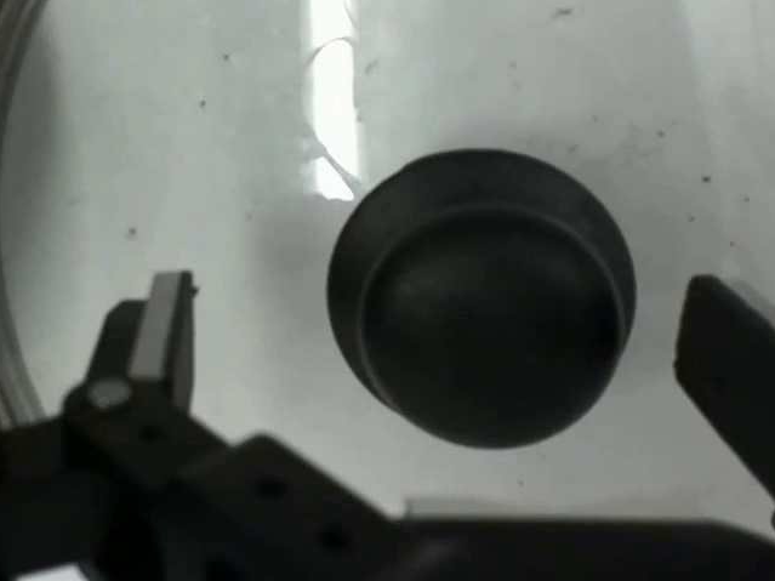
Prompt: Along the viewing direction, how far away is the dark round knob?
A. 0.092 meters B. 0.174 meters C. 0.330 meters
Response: B.

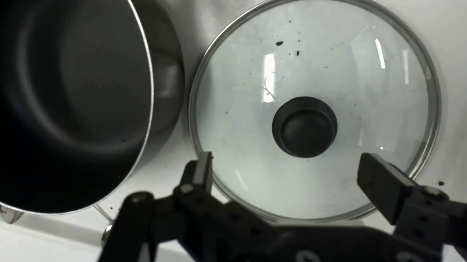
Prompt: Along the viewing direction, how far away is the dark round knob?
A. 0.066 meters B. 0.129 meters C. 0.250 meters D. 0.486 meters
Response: C.

